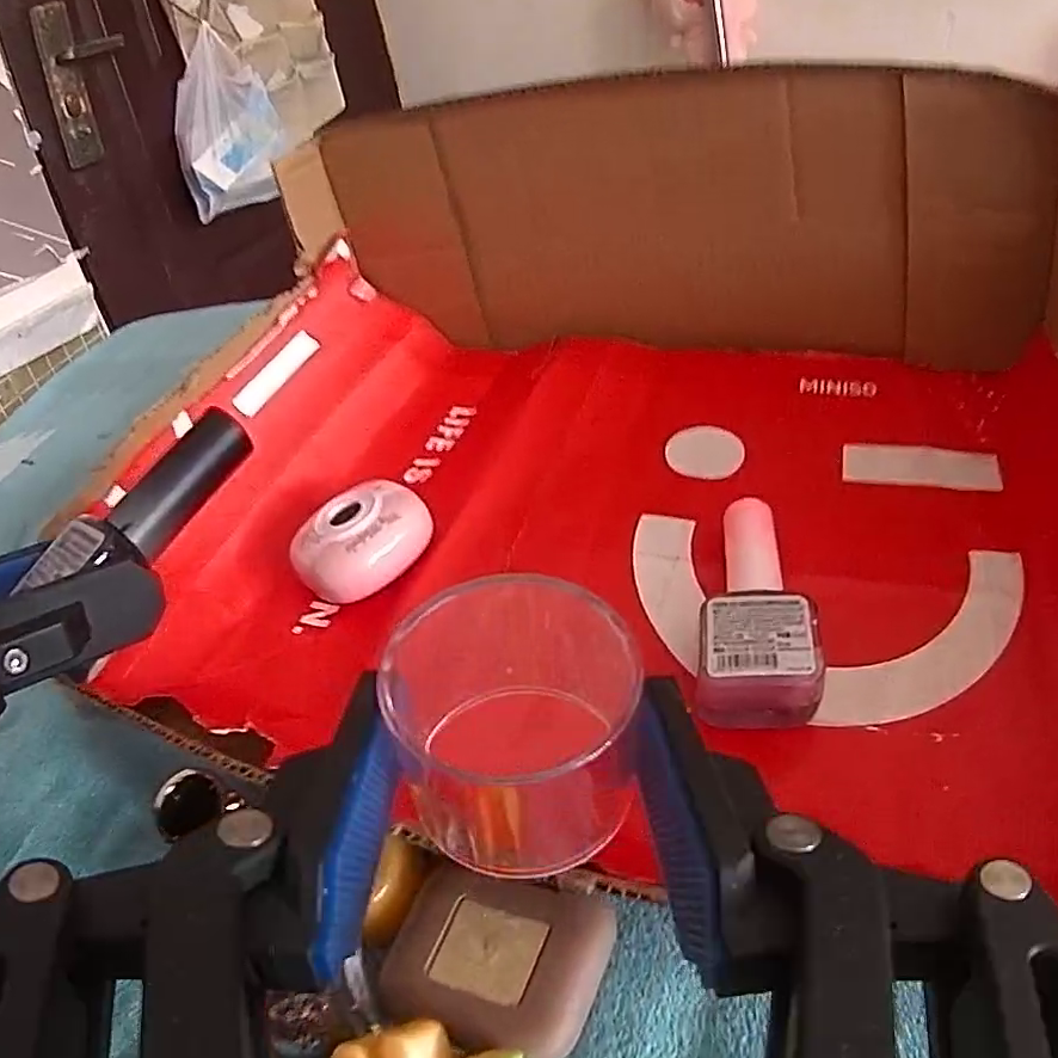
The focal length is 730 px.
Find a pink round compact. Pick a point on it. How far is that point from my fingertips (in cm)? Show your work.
Where the fingertips would meet: at (522, 711), depth ≈ 12.9 cm
Pink round compact: at (361, 553), depth ≈ 24.8 cm
Ahead = object depth - fingertip depth = 24.8 - 12.9 = 11.9 cm
Right of the fingertips ≈ -5.4 cm
Down from the fingertips ≈ -2.1 cm
Straight-line distance = √(ahead² + right² + down²) = √(11.9² + (-5.4)² + (-2.1)²) = 13.2 cm
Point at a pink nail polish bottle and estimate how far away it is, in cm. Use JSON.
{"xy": [755, 637], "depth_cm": 18.8}
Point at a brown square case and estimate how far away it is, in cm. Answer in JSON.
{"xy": [492, 971], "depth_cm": 14.0}
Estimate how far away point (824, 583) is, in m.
0.223
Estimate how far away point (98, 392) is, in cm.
50.2
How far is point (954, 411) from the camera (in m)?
0.271
